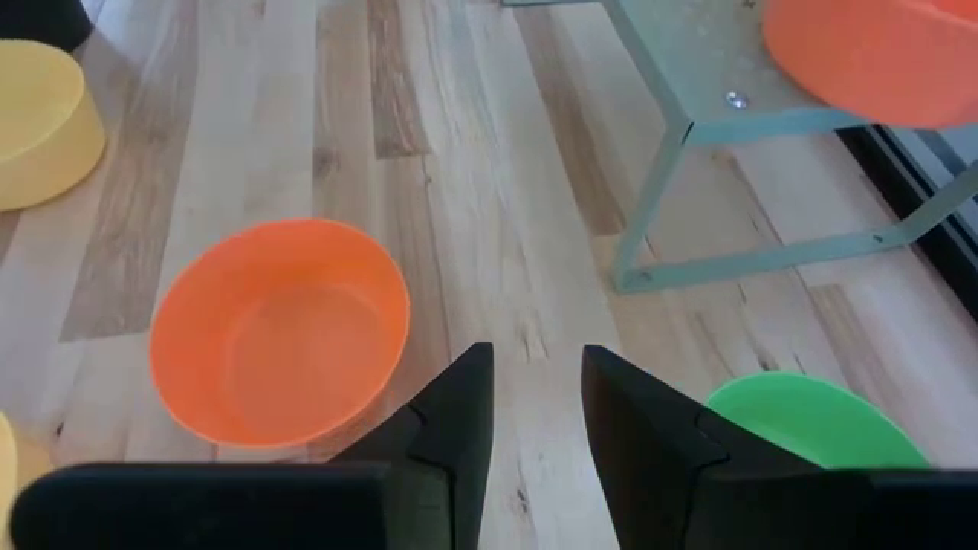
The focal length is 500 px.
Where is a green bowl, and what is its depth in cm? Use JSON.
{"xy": [796, 410], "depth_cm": 22.9}
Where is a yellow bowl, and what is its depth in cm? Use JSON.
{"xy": [52, 132], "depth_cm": 28.5}
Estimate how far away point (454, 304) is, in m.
0.29
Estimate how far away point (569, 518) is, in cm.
23.2
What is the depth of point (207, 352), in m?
0.25
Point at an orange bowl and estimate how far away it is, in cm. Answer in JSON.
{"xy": [280, 336], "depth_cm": 27.0}
